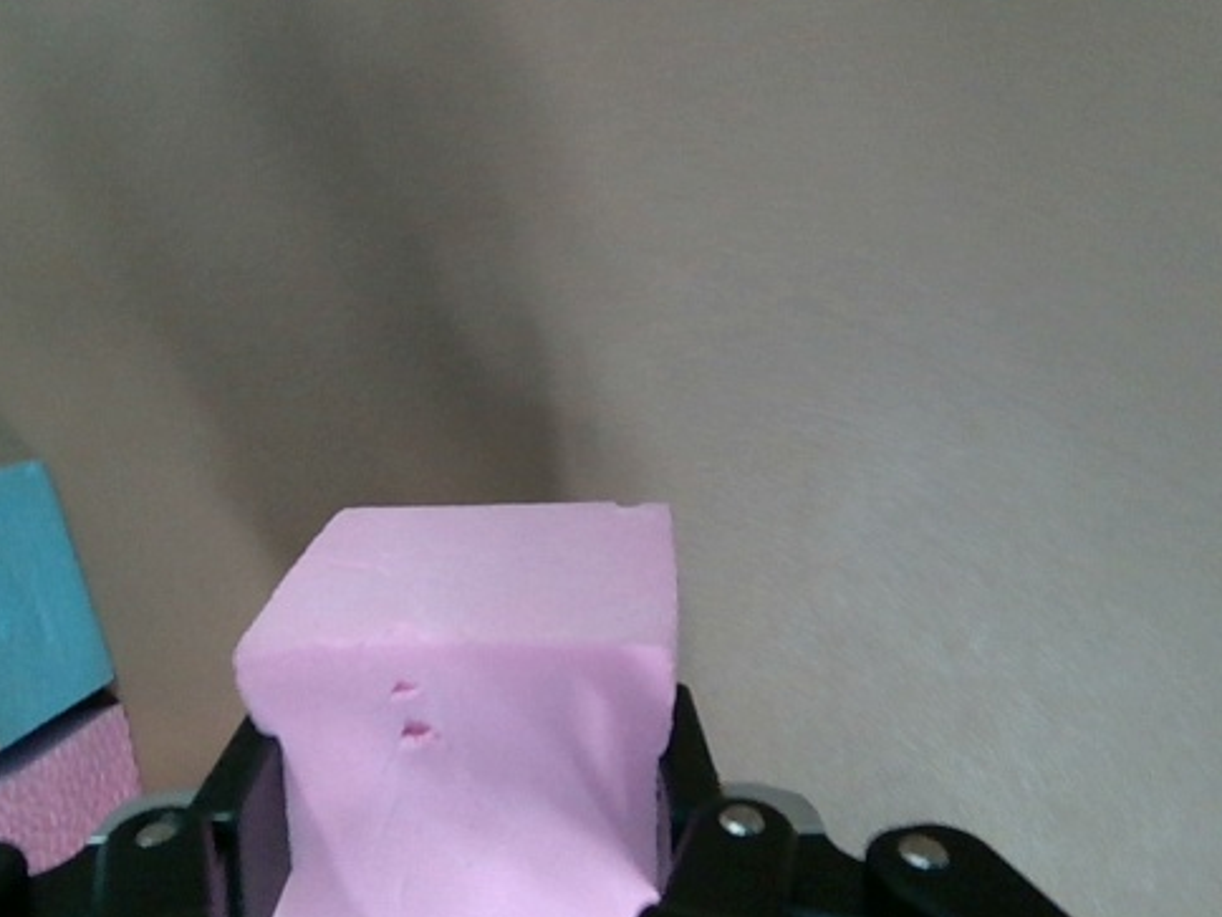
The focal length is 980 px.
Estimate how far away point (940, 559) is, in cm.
23.8
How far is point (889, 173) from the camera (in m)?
0.24
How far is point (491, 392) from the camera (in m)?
0.25
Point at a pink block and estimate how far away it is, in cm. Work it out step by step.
Location: (460, 670)
Edges: (278, 737), (667, 737)
Apparent size = 667 - 278 = 389 px
Physical size ≈ 5.4 cm
Distance from the camera = focal length * physical size / apparent size = 980 * 5.4 / 389 = 13.6 cm
